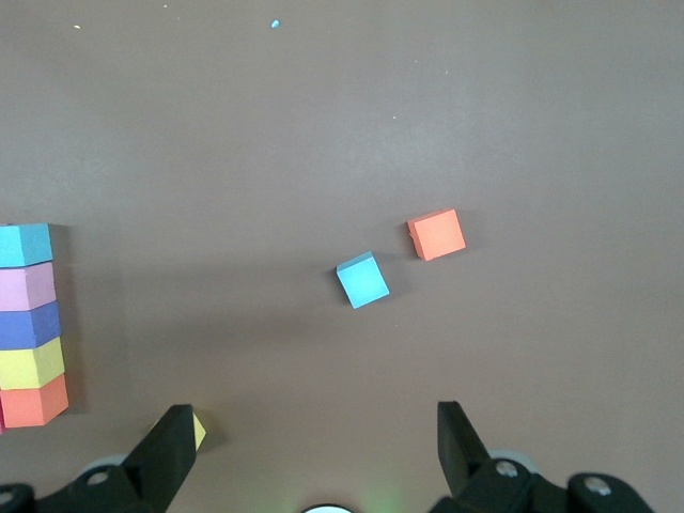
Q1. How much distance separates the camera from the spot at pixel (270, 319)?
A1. 673 mm

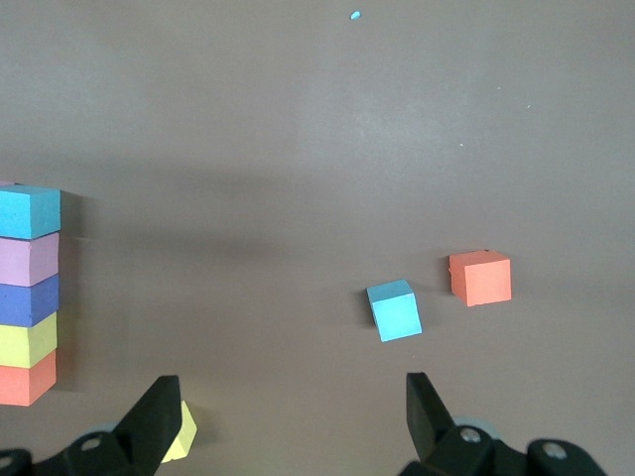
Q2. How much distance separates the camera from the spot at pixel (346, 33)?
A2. 499 mm

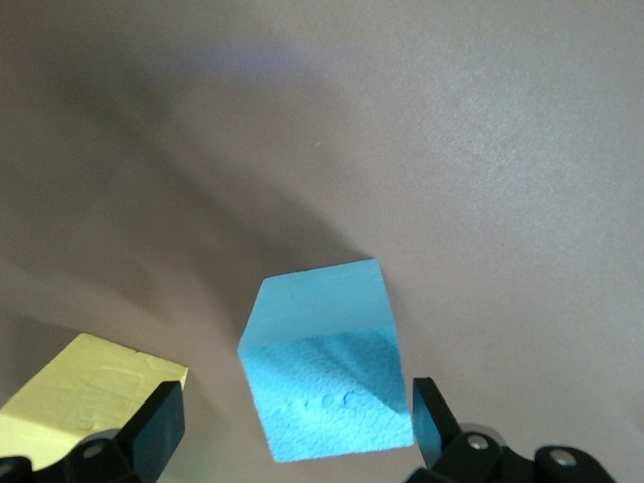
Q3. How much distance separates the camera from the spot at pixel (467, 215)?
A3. 184 mm

